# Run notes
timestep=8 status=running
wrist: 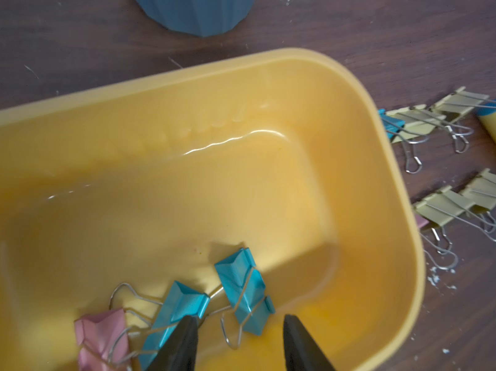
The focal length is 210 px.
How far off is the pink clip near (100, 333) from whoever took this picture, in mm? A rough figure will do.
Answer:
roughly 116 mm
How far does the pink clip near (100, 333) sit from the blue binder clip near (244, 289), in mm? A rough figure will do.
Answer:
roughly 91 mm
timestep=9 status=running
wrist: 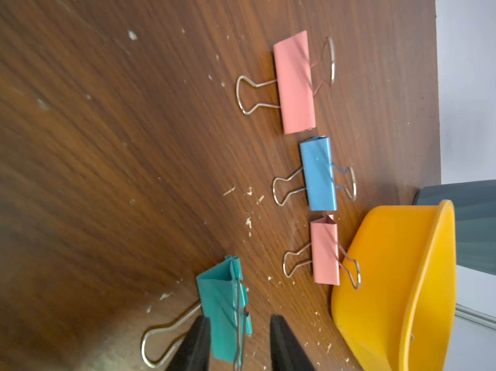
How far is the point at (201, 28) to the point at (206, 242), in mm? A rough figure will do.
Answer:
roughly 105 mm
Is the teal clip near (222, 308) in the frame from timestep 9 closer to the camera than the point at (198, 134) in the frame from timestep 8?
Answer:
yes
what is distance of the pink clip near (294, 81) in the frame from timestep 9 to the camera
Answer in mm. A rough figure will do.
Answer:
roughly 138 mm
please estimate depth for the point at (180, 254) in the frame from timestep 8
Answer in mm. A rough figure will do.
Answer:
roughly 145 mm
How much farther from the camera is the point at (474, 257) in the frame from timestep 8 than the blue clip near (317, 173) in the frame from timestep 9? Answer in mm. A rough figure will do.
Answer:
68 mm
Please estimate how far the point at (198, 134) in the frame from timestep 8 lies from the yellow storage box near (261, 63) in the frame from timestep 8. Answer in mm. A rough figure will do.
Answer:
roughly 61 mm
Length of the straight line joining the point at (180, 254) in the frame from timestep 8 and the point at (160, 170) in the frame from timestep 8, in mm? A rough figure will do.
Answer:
roughly 59 mm
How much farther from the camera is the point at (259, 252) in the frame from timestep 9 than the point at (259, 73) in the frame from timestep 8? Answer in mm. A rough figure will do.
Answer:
32 mm
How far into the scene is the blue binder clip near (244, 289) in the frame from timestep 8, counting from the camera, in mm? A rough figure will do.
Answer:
roughly 141 mm
